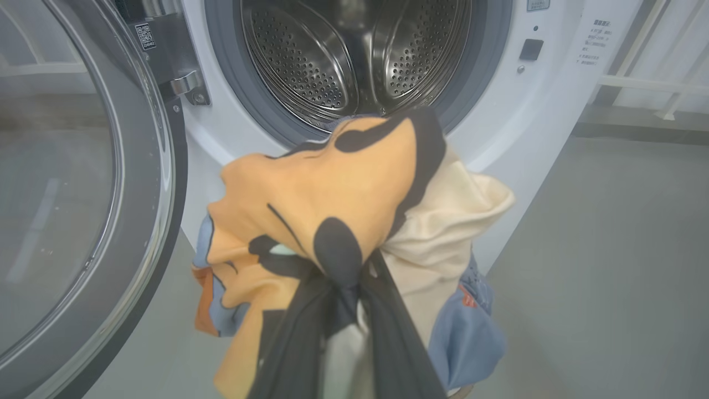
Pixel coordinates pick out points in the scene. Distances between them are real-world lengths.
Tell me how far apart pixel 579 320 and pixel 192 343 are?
2.302 ft

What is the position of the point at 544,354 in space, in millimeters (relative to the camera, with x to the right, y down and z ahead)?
(324, 275, 446)

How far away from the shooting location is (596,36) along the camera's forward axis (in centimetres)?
27.1

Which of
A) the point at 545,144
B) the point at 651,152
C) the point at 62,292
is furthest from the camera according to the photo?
the point at 651,152

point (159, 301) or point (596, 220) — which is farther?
point (596, 220)

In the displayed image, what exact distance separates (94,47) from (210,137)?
0.170 m

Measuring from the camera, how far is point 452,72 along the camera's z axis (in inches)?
12.95

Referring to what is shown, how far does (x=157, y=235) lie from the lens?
0.190m

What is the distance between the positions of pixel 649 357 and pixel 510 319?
24.0 cm

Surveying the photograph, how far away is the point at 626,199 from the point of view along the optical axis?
2.518 ft

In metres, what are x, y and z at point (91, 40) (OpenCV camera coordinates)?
(-0.182, -0.107, 0.176)

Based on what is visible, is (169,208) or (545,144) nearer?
(169,208)

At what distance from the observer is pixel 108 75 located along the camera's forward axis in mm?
192

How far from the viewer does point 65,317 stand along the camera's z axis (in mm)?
176

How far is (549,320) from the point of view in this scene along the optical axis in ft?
1.619

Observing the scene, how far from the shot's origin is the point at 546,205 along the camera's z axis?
0.740 m

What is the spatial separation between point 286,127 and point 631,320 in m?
0.718

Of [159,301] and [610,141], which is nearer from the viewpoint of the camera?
[159,301]

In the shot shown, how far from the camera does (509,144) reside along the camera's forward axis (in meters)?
0.353

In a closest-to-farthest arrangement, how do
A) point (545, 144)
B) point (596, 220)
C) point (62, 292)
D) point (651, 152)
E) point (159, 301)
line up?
point (62, 292), point (545, 144), point (159, 301), point (596, 220), point (651, 152)

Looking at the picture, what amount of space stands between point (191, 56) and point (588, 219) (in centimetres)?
93.1

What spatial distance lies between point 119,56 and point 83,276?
0.171 m

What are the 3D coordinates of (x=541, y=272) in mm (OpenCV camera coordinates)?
(405, 171, 572)
